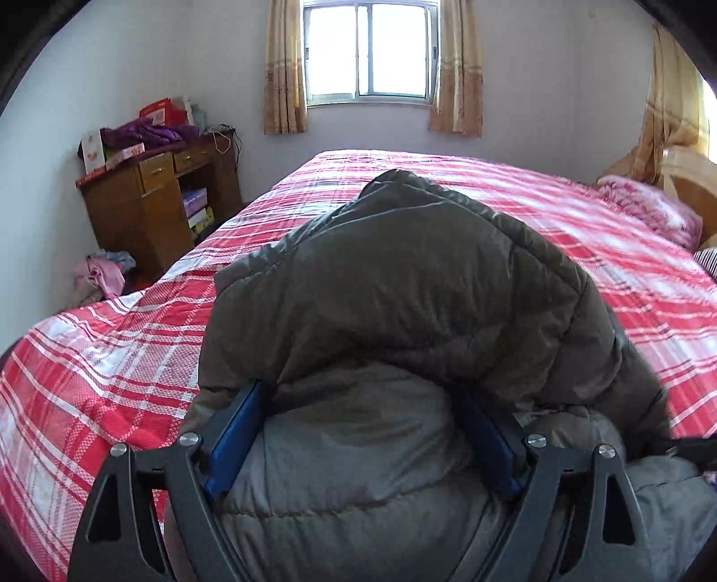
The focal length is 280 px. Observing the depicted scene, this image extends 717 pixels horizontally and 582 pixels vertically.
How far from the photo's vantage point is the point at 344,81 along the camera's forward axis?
156.1 centimetres

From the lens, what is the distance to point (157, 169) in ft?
3.270

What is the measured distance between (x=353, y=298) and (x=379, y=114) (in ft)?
6.924

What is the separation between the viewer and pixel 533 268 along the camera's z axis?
103mm

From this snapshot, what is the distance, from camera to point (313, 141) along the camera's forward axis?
180.1cm

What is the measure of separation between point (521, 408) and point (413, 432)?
0.174ft

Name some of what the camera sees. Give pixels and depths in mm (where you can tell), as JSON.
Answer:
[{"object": "puffy quilted grey jacket", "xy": [403, 286], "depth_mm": 108}, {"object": "desk", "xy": [148, 210], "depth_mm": 1012}, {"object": "bed cover", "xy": [112, 358]}]

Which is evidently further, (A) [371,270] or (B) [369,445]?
(A) [371,270]

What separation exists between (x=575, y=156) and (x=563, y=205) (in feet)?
6.104

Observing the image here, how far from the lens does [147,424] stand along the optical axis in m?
0.136

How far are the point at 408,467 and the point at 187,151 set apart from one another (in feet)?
5.994

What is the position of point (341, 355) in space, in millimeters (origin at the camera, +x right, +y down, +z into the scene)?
(-8, 19, 109)

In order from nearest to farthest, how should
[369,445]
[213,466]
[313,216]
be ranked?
[213,466] < [369,445] < [313,216]

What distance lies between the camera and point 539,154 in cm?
164.7

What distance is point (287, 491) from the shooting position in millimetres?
72

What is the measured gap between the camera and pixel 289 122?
1.621m

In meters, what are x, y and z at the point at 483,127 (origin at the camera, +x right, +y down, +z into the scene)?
(0.929, -1.368, 1.605)

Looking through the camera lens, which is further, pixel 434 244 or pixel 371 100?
pixel 371 100
